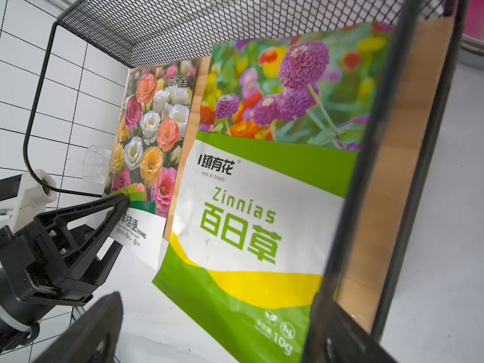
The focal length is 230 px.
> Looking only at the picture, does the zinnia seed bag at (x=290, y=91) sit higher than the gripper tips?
Yes.
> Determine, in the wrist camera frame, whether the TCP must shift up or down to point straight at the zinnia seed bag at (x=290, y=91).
Up.
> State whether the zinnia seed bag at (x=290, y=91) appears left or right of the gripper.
Right.
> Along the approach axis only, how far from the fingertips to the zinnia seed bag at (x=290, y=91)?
80 mm.
